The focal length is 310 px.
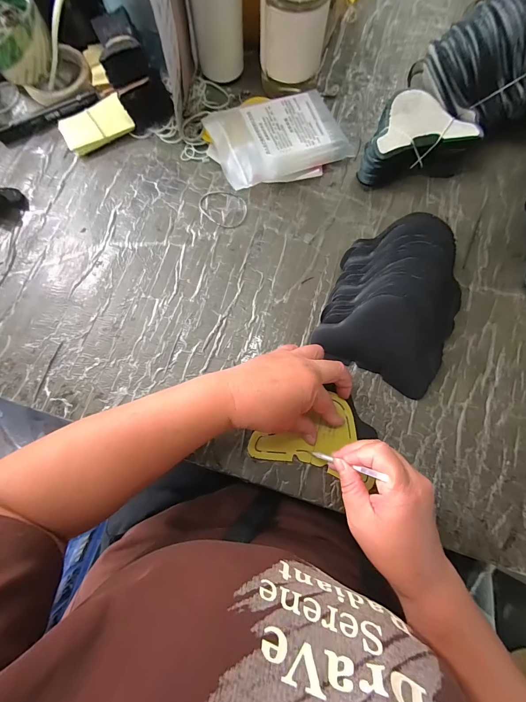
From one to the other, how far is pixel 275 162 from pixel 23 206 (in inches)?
13.15

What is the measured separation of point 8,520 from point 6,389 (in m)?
0.196

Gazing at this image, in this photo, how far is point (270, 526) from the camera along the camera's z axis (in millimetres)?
327

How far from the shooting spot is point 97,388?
36.2 cm

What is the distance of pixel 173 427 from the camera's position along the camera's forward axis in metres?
0.265

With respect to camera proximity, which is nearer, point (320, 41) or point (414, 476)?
point (414, 476)

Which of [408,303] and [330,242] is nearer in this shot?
[408,303]

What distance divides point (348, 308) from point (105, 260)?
0.310 metres

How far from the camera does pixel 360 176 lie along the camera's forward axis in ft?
1.367

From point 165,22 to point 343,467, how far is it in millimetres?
476

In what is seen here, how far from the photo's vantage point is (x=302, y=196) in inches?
16.56

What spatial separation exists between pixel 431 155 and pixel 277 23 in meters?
0.244

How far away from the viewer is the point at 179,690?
0.154 m

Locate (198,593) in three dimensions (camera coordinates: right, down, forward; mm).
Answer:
(-40, 151, 195)

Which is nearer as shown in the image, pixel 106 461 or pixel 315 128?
pixel 106 461

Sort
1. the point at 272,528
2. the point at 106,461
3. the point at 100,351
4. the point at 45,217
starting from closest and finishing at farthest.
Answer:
the point at 106,461
the point at 272,528
the point at 100,351
the point at 45,217

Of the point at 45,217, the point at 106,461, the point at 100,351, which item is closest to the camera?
the point at 106,461

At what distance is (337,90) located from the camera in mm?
455

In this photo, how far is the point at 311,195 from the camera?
0.420 metres

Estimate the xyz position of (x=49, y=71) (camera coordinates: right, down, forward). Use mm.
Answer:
(-292, -381, 428)

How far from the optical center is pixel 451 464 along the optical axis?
13.55 inches

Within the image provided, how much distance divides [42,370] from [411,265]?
0.438 m

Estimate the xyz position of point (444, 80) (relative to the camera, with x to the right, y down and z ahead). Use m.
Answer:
(0.221, -0.328, 0.380)
